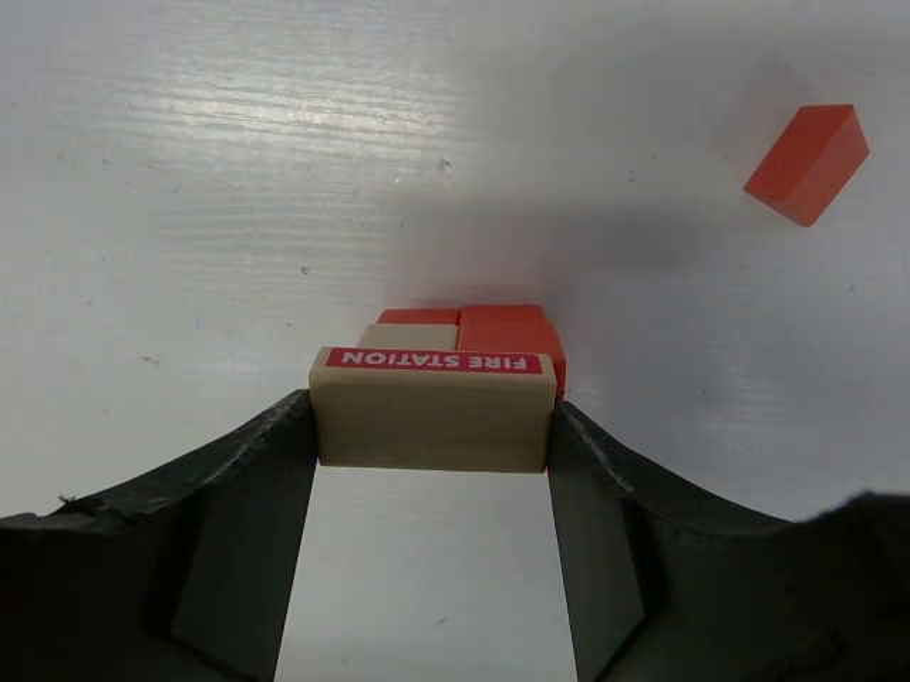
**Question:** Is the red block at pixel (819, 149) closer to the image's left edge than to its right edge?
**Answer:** no

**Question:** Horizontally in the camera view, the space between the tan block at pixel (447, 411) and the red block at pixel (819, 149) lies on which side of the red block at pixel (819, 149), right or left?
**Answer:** left

